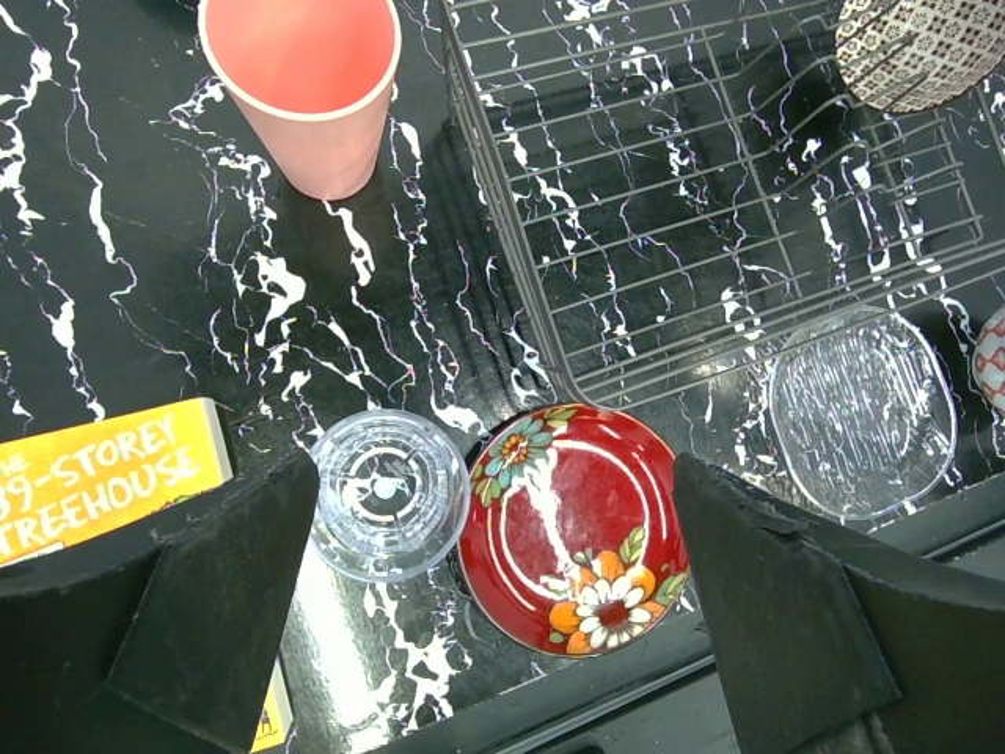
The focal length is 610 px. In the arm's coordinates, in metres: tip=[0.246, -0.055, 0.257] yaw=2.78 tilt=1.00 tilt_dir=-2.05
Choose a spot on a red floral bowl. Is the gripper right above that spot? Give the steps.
Red floral bowl: pixel (573, 558)
Spot straight below the gripper: (430, 460)
Error right in the picture ≈ 0.094 m
Error up in the picture ≈ -0.063 m
Picture right, in the arm's axes = (cos(yaw), sin(yaw)) = (cos(2.78), sin(2.78)) = (-0.935, 0.354)
Picture up, in the arm's axes = (-sin(yaw), cos(yaw)) = (-0.354, -0.935)
Move = error right · picture right + error up · picture up = 0.094 · (-0.935, 0.354) + (-0.063) · (-0.354, -0.935) = (-0.066, 0.092) m
New position = tip + move = (0.246, -0.055) + (-0.066, 0.092) = (0.180, 0.037) m
Distance to move = √((-0.066)² + 0.092²) = 0.113 m
Lined up (within 0.02 m)? 0.113 ≥ 0.02, so no
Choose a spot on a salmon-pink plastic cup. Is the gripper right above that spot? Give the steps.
Salmon-pink plastic cup: pixel (308, 66)
Spot straight below the gripper: (430, 460)
Error right in the picture ≈ -0.079 m
Error up in the picture ≈ 0.219 m
Picture right, in the arm's axes = (cos(yaw), sin(yaw)) = (cos(2.78), sin(2.78)) = (-0.935, 0.354)
Picture up, in the arm's axes = (-sin(yaw), cos(yaw)) = (-0.354, -0.935)
Move = error right · picture right + error up · picture up = -0.079 · (-0.935, 0.354) + 0.219 · (-0.354, -0.935) = (-0.004, -0.233) m
New position = tip + move = (0.246, -0.055) + (-0.004, -0.233) = (0.242, -0.288) m
Distance to move = √((-0.004)² + (-0.233)²) = 0.233 m
Lined up (within 0.02 m)? 0.233 ≥ 0.02, so no
